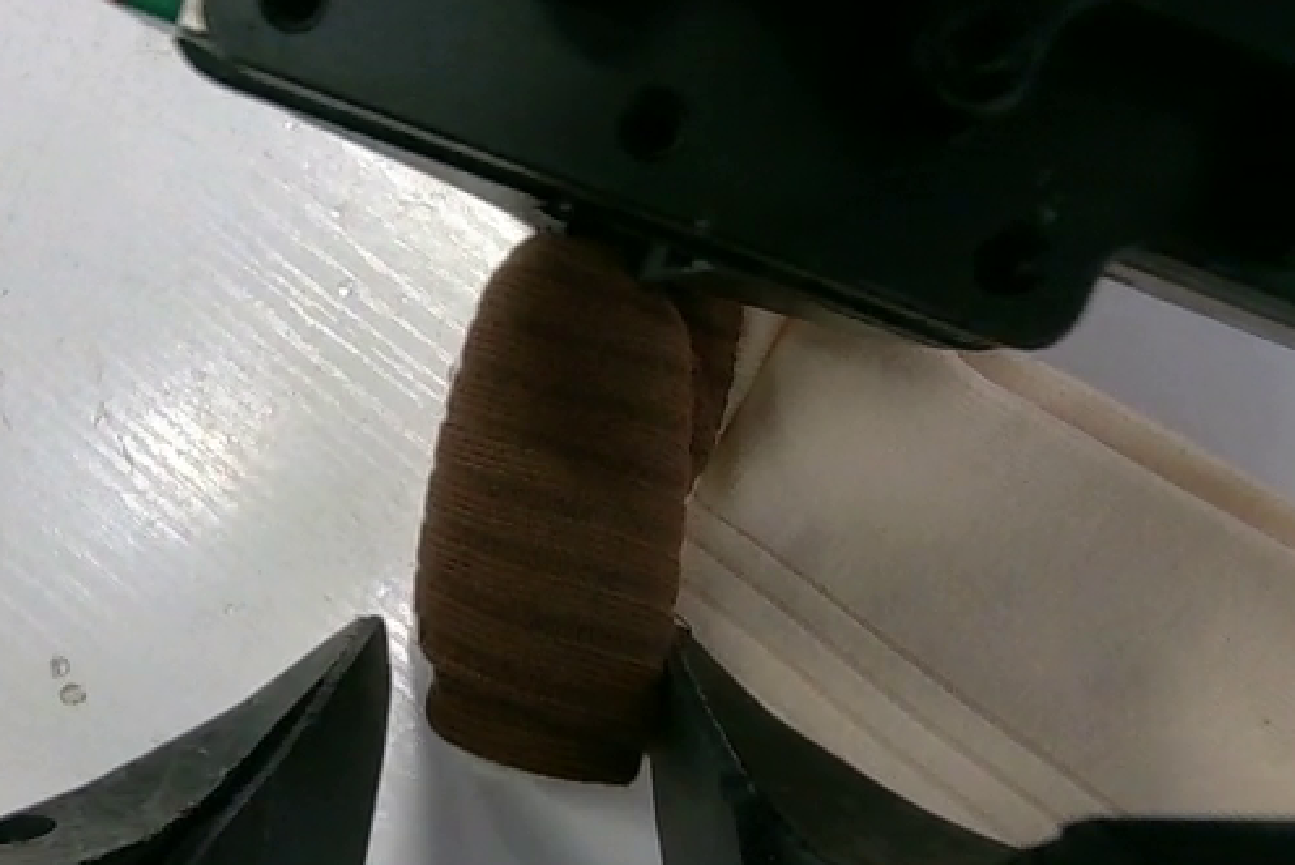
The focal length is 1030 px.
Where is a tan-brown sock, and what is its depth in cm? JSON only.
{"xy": [591, 382], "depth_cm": 11.9}
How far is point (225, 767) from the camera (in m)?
0.092
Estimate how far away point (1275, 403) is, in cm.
14.6
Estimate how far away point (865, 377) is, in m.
0.154
